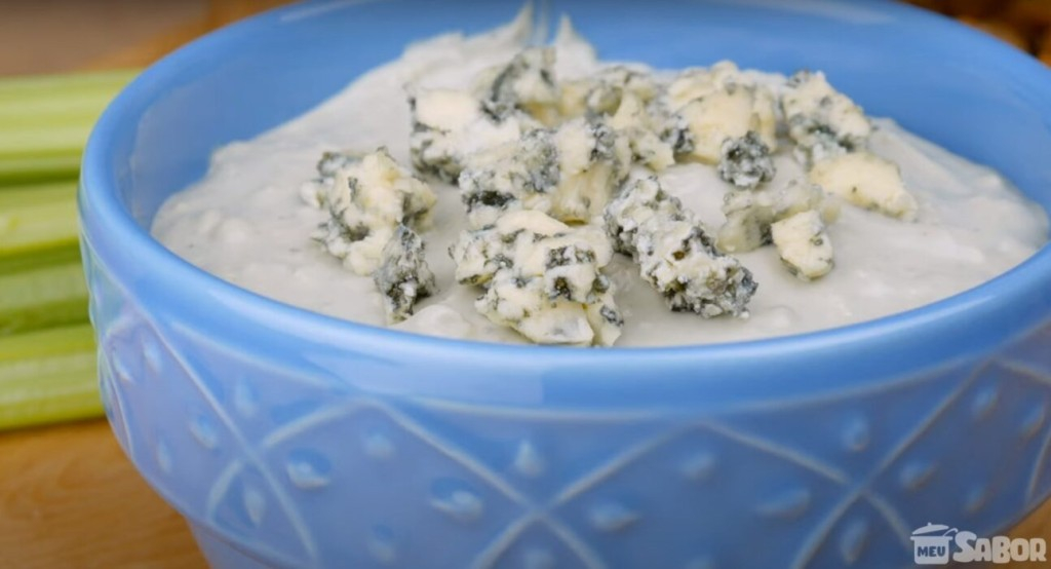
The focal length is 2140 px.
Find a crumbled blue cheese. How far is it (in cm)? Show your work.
Location: (541, 278)
Edge pixels: (462, 234), (621, 320)
Size in the image = √((621 - 462)² + (320 - 234)²) = 181 px
Actual size ≈ 2.3 cm
Distance from the camera = focal length · actual size / size in the image = 2140 · 2.3 / 181 = 27.2 cm
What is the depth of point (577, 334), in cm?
26.7
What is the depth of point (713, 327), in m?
0.276
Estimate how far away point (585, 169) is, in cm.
30.0
